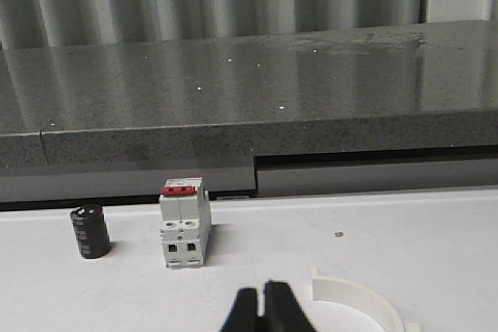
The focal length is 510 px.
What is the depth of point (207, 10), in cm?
109.8
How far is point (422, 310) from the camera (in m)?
0.40
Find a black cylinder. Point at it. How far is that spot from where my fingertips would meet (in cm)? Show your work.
Where the fingertips would meet: pixel (272, 325), depth: about 11.7 cm
Black cylinder: pixel (88, 218), depth: about 48.8 cm
Ahead = object depth - fingertip depth = 48.8 - 11.7 = 37.1 cm
Right of the fingertips: about -16.5 cm
Down from the fingertips: about 0.0 cm
Distance = sqrt(ahead^2 + right^2 + down^2) = sqrt(37.1^2 + (-16.5)^2 + 0.0^2) = 40.6 cm
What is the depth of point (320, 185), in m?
0.60
